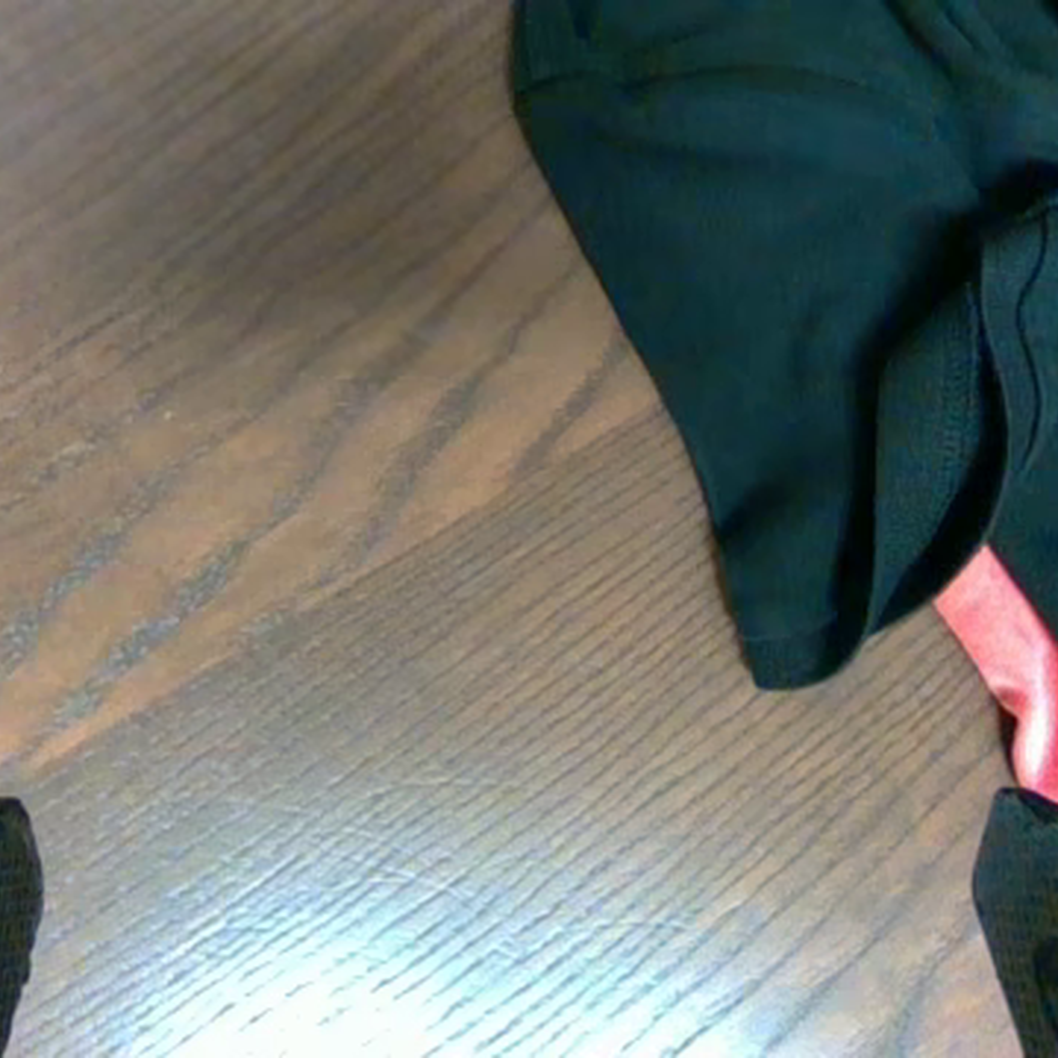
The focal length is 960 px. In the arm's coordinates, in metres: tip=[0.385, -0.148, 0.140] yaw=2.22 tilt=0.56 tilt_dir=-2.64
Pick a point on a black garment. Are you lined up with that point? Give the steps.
Black garment: at (1015, 245)
Spot straight below the gripper: (449, 733)
Error right in the picture ~ 0.138 m
Error up in the picture ~ 0.121 m
Picture right, in the arm's axes = (cos(yaw), sin(yaw)) = (cos(2.22), sin(2.22)) = (-0.605, 0.797)
Picture up, in the arm's axes = (-sin(yaw), cos(yaw)) = (-0.797, -0.605)
Move = error right * picture right + error up * picture up = 0.138 * (-0.605, 0.797) + 0.121 * (-0.797, -0.605) = (-0.180, 0.037) m
Goal = tip + move = (0.385, -0.148) + (-0.180, 0.037) = (0.205, -0.111) m
Length of the move = sqrt((-0.180)**2 + 0.037**2) = 0.184 m
Lined up (within 0.02 m)? 0.184 >= 0.02, so no
